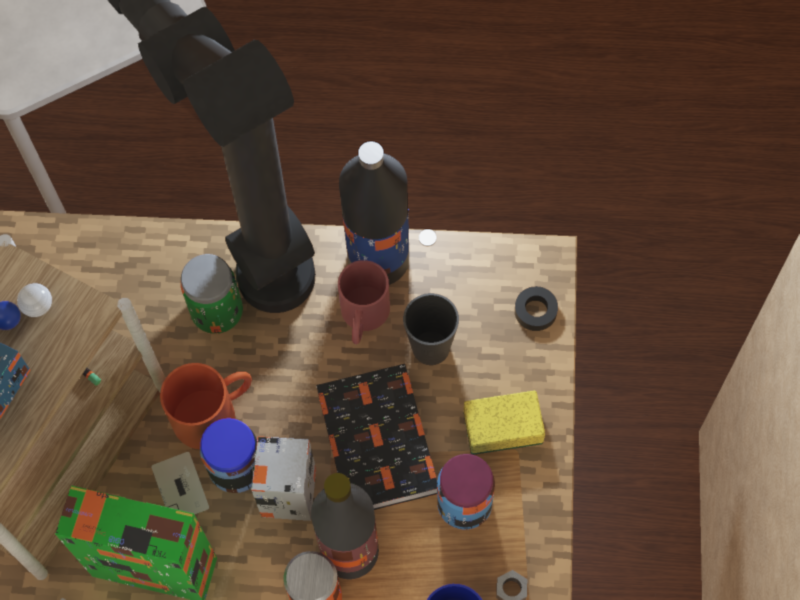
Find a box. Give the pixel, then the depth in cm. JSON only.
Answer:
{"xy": [284, 478], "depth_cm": 192.3}

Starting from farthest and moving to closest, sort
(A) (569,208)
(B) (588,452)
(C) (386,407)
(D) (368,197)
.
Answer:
(A) (569,208)
(B) (588,452)
(C) (386,407)
(D) (368,197)

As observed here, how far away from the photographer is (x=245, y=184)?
1834mm

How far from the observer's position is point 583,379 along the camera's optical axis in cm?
302.3

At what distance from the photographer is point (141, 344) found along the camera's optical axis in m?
1.940

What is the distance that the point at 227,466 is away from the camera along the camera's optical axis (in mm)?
1960

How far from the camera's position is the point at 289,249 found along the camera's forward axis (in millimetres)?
2044

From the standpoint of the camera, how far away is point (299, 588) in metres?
1.875

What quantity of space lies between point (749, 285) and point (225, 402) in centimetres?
144.7

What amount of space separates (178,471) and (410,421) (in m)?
0.318

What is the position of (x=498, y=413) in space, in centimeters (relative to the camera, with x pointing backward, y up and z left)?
(-204.6, -15.1, -13.1)

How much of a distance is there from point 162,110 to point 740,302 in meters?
1.272

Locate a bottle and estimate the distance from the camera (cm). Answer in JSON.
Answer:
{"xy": [346, 527], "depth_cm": 181.1}

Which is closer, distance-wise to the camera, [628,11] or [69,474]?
[69,474]

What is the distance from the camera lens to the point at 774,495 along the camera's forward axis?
2.253m

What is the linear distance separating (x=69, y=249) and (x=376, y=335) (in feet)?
1.509

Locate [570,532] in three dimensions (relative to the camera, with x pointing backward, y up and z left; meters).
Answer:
(-2.022, -0.306, -0.224)

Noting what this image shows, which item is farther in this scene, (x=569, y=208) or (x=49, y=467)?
(x=569, y=208)

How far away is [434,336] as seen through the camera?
2.130 m
